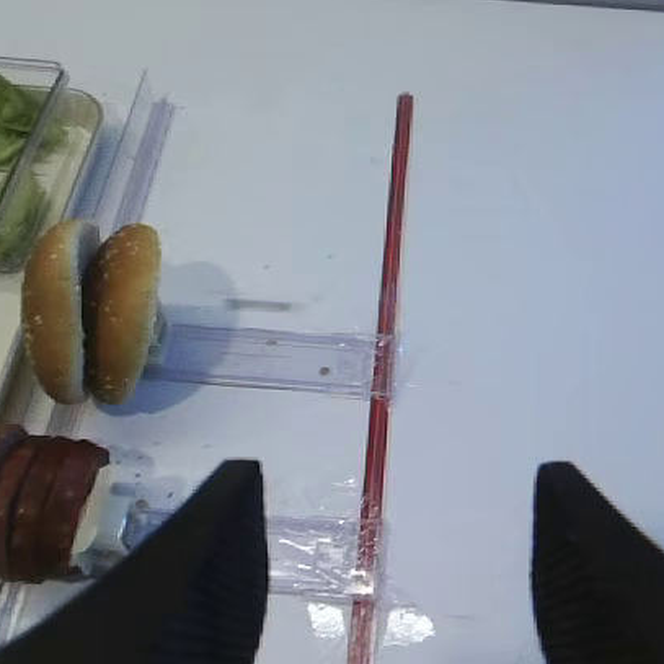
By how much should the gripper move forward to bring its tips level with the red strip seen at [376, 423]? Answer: Approximately 0.278 m
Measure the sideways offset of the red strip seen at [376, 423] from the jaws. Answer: Left 0.011 m
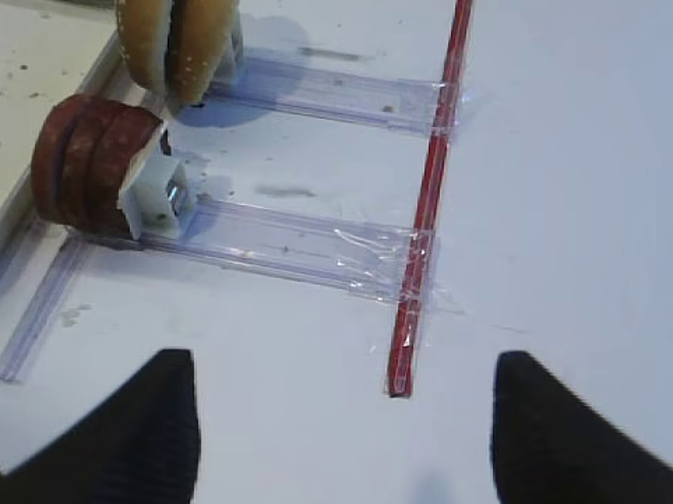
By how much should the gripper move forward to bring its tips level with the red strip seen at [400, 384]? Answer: Approximately 0.149 m
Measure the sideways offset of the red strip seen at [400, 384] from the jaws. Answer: Right 0.025 m
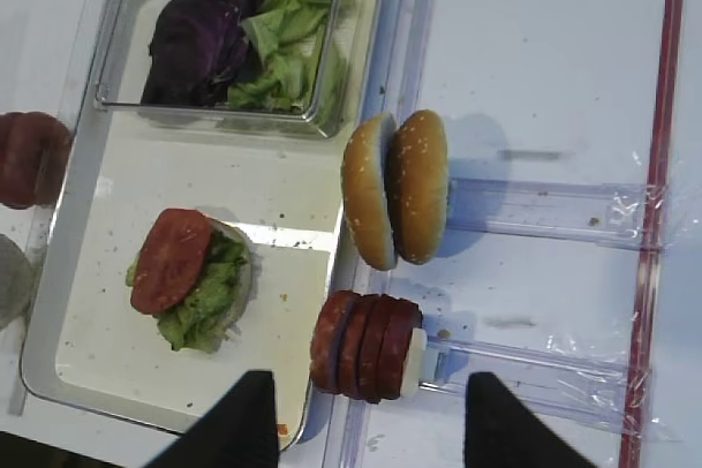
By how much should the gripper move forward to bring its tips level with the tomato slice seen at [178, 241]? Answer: Approximately 0.286 m
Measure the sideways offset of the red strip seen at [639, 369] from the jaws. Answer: Right 0.156 m
